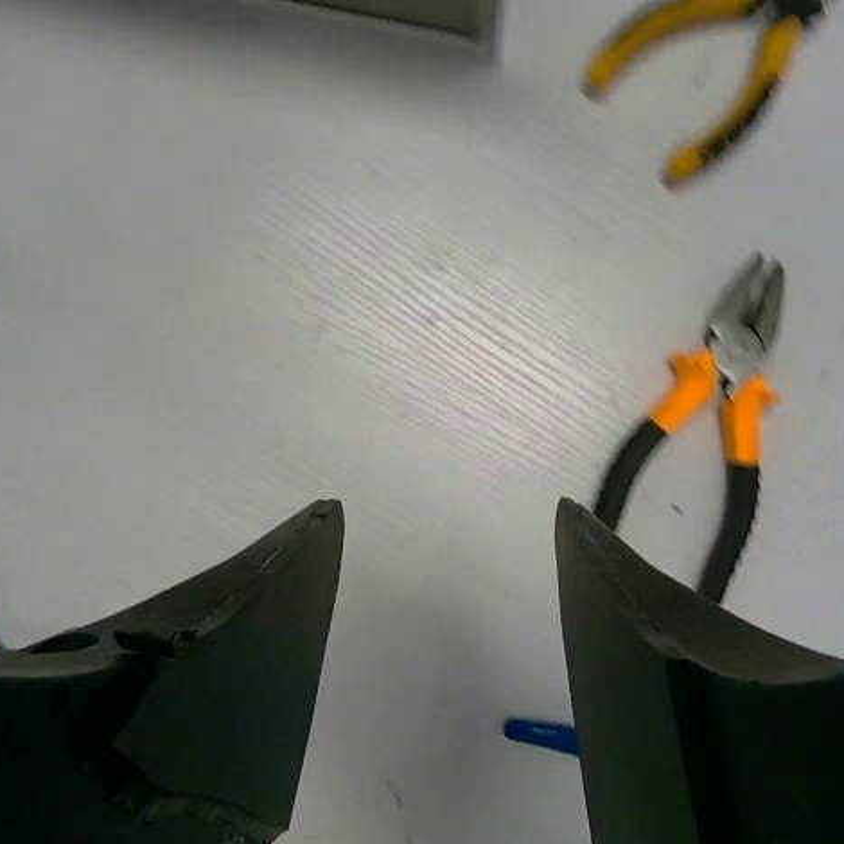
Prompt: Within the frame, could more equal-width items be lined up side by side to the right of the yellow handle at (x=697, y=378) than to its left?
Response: no

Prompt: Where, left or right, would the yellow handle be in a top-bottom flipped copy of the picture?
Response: right

